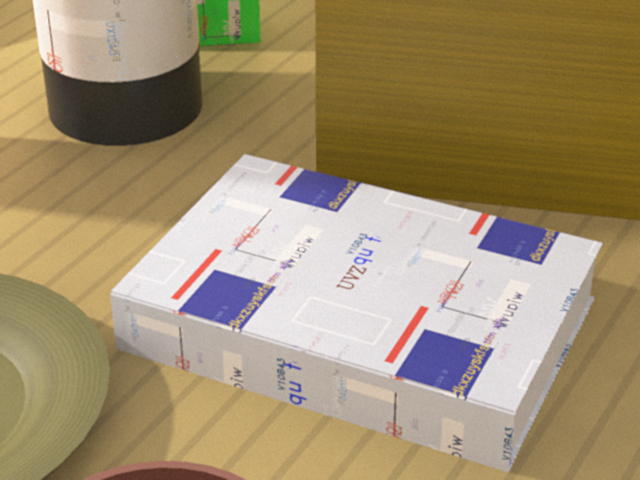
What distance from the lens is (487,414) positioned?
0.537 metres

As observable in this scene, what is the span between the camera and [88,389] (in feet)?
1.868

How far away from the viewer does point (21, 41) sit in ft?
2.816

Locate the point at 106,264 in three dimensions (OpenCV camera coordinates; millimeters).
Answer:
(-103, 12, 665)

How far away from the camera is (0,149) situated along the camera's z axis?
75.2 centimetres

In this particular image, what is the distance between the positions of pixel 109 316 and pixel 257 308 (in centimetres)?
8.5

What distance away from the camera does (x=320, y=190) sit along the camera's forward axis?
660 mm

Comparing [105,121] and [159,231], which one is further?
[105,121]

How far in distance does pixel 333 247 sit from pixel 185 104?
0.595ft

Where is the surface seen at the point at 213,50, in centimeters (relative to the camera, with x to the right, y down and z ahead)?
(-6.6, -11.7, 84.8)

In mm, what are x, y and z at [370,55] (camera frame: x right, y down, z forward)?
(25, -90, 672)

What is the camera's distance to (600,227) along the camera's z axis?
690 millimetres

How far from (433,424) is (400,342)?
37 mm

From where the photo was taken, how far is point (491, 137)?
68.4 centimetres

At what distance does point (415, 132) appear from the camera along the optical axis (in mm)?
691

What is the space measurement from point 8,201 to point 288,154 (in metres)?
0.151

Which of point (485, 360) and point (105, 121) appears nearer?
point (485, 360)

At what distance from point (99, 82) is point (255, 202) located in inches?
5.36

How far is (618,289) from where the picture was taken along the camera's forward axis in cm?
64.8

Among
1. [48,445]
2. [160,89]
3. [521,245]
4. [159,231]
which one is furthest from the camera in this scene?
[160,89]

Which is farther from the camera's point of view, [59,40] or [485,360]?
[59,40]

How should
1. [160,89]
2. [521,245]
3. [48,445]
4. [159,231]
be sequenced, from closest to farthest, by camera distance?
[48,445] → [521,245] → [159,231] → [160,89]

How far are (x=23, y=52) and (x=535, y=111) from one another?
13.42 inches
